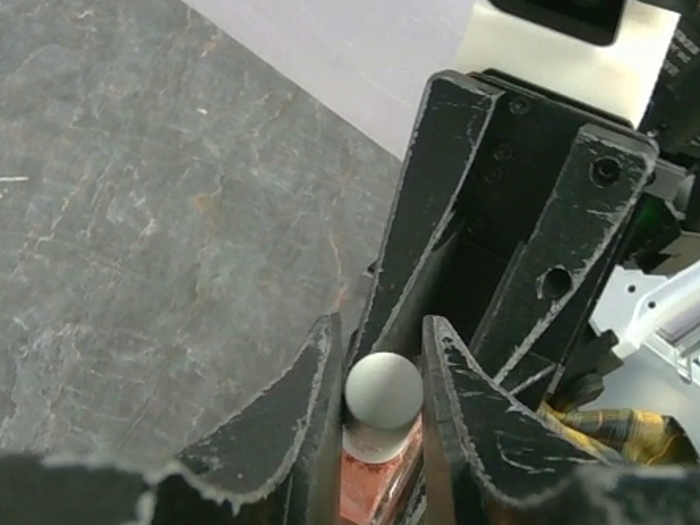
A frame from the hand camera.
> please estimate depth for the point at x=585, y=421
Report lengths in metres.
About 0.551 metres.
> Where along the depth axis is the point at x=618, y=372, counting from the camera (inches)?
About 29.9 inches.
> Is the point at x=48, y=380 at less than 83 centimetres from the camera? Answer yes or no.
Yes.
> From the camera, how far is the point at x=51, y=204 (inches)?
About 20.7 inches.
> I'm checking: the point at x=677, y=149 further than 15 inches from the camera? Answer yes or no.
No.
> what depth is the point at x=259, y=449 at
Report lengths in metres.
About 0.082 metres.
